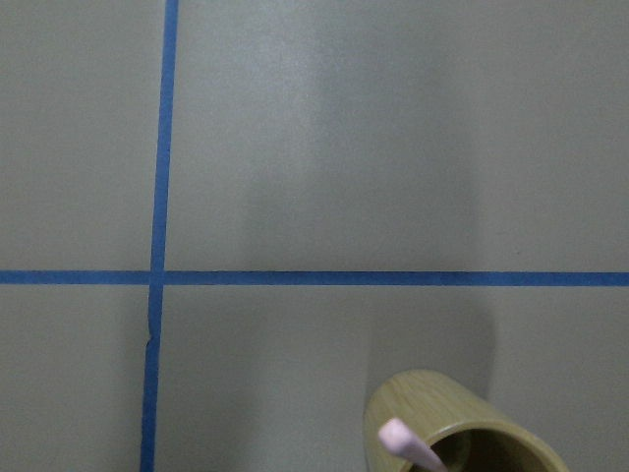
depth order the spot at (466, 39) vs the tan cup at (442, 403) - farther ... spot at (466, 39)
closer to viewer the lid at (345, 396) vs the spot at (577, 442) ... No lid in view.
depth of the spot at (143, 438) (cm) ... 31.7
